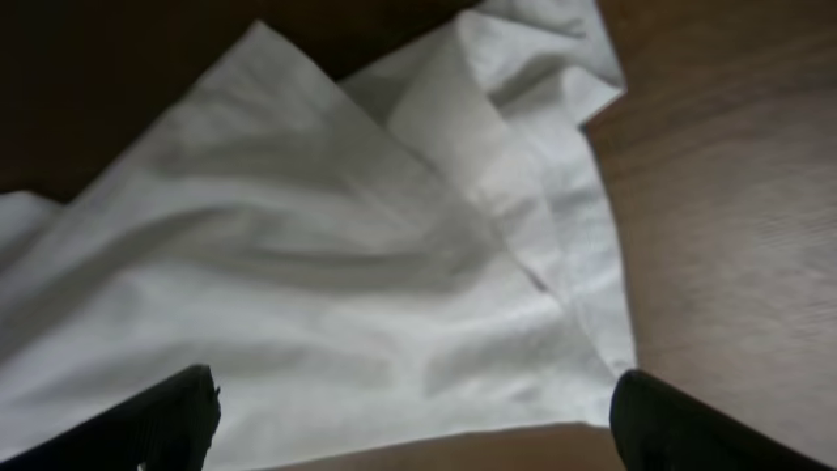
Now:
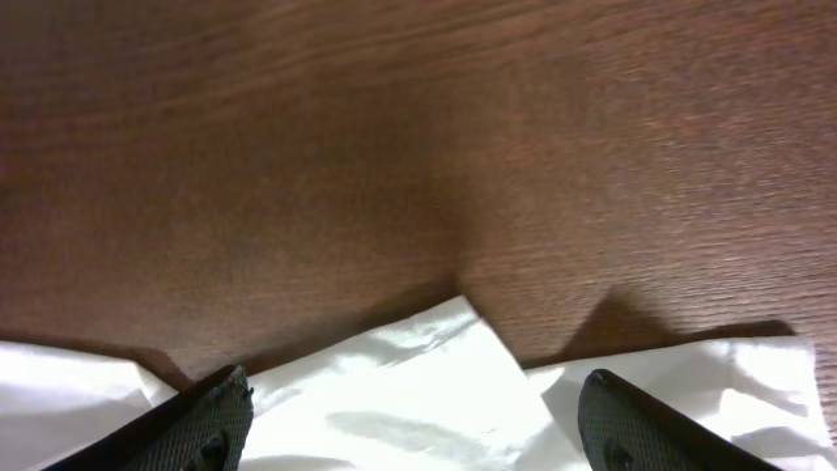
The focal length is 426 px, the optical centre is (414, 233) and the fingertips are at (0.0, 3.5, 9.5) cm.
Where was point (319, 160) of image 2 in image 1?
out of view
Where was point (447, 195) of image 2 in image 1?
out of view
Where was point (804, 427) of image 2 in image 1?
[584, 49]
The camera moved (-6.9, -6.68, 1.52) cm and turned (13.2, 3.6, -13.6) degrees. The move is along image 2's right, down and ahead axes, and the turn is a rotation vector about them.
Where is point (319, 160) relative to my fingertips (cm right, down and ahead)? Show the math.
Match in image 1: out of view, so can't triangulate
Depth ≈ 15.4 cm
Right of the camera = (x − centre x) × depth / focal length = (319 − 414) × 15.4 / 426 = -3.4 cm
Down from the camera = (y − centre y) × depth / focal length = (160 − 233) × 15.4 / 426 = -2.6 cm
Offset = (right, down, depth) − fingertips = (-3.4, -2.6, 15.4) − (0.0, 3.5, 9.5) = (-3.4, -6.1, 5.9) cm
Between the fingers? no
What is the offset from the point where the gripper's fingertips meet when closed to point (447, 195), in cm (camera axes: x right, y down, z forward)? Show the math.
Match in image 1: out of view, so can't triangulate
Depth ≈ 14.7 cm
Right of the camera = (x − centre x) × depth / focal length = (447 − 414) × 14.7 / 426 = 1.1 cm
Down from the camera = (y − centre y) × depth / focal length = (195 − 233) × 14.7 / 426 = -1.3 cm
Offset = (right, down, depth) − fingertips = (1.1, -1.3, 14.7) − (0.0, 3.5, 9.5) = (1.1, -4.8, 5.2) cm
Between the fingers? no
